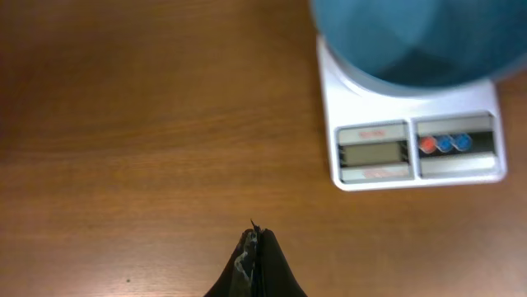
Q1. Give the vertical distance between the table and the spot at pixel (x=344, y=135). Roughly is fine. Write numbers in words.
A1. twenty-one millimetres

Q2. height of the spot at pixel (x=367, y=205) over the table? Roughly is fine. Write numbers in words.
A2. zero millimetres

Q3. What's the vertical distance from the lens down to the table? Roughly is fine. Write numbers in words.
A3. two hundred ninety-three millimetres

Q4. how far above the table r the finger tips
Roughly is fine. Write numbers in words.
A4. one hundred ninety-six millimetres

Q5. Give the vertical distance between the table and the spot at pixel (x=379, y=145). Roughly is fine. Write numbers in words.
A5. twenty millimetres

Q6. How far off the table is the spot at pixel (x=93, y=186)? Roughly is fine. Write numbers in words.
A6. zero millimetres

